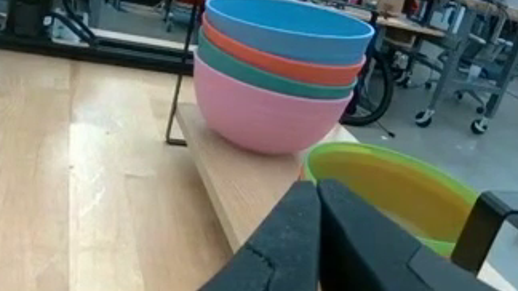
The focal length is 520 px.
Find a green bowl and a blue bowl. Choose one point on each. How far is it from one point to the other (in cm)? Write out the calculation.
Green bowl: pixel (218, 59), depth: about 41.7 cm
Blue bowl: pixel (296, 35), depth: about 38.7 cm
Offset in the image plane: about 6.3 cm
Depth offset = 41.7 - 38.7 = 3.0 cm
Straight-line distance = sqrt(offset in the image plane^2 + depth offset^2) = sqrt(6.3^2 + 3.0^2) = 7.0 cm
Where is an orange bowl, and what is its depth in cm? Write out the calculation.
Position in the image: (334, 75)
Edge pixels: (206, 38), (353, 76)
Span in pixels = sqrt((353 - 206)^2 + (76 - 38)^2) = 152 px
Physical span: about 12.4 cm
Distance from the camera = focal length * physical span / span in pixels = 520 * 12.4 / 152 = 42.4 cm
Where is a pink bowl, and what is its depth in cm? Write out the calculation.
Position in the image: (275, 123)
Edge pixels: (197, 96), (330, 130)
Span in pixels = sqrt((330 - 197)^2 + (130 - 96)^2) = 137 px
Physical span: about 11.8 cm
Distance from the camera = focal length * physical span / span in pixels = 520 * 11.8 / 137 = 44.8 cm
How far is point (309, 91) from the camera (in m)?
0.409
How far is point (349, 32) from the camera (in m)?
0.482
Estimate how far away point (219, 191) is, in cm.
38.7
